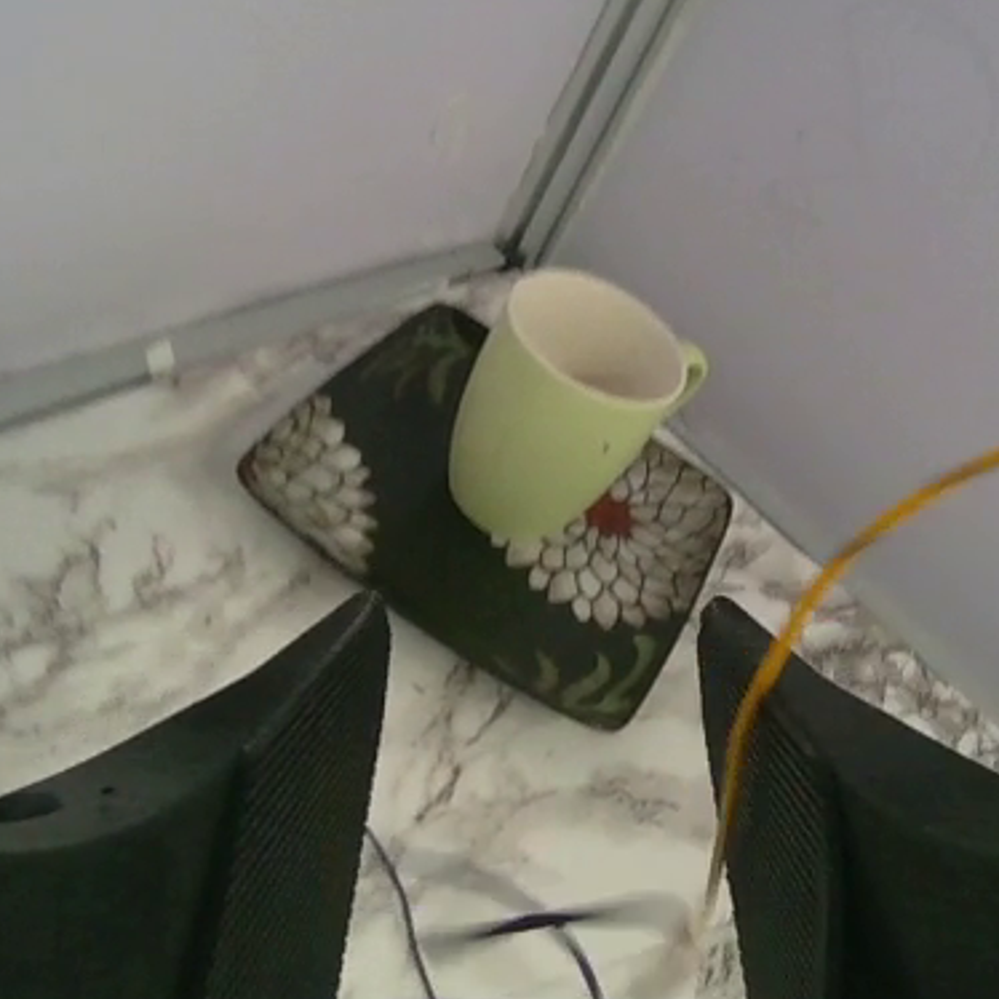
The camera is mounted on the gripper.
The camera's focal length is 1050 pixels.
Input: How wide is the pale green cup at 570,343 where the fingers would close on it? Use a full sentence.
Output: The pale green cup at 570,343 measures 7.7 centimeters across.
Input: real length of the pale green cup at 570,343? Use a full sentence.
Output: The longest visible dimension of the pale green cup at 570,343 is 12.1 centimeters.
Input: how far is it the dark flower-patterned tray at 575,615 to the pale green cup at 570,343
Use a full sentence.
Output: The dark flower-patterned tray at 575,615 and the pale green cup at 570,343 are 12.1 centimeters apart.
